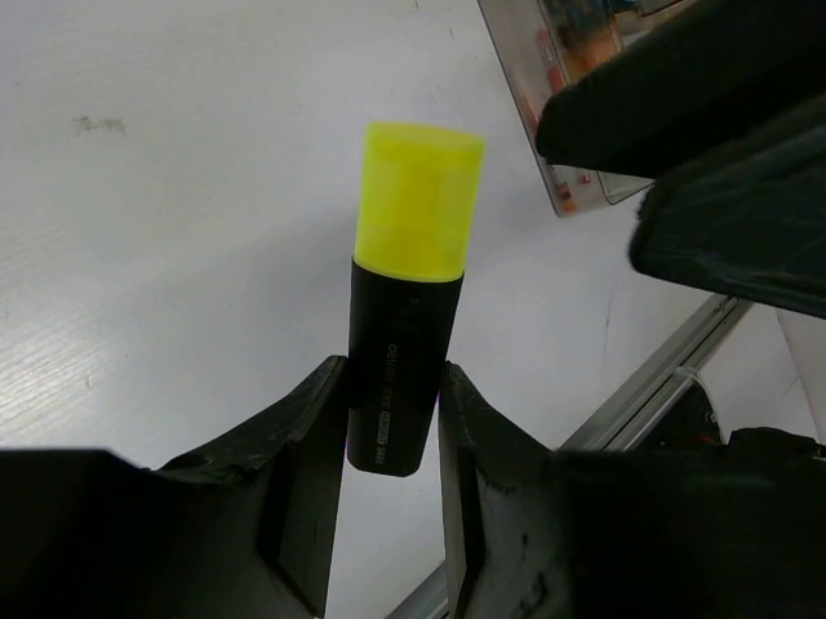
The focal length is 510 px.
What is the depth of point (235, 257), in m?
0.332
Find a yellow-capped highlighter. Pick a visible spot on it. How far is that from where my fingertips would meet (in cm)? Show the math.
Where the fingertips would meet: at (392, 370), depth ≈ 14.9 cm
Yellow-capped highlighter: at (420, 177), depth ≈ 10.8 cm
Ahead = object depth − fingertip depth = 10.8 − 14.9 = -4.1 cm
Right of the fingertips ≈ 0.8 cm
Down from the fingertips ≈ -4.6 cm
Straight-line distance = √(ahead² + right² + down²) = √((-4.1)² + 0.8² + (-4.6)²) = 6.2 cm
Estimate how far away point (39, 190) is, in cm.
28.1
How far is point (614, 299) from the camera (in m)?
0.515
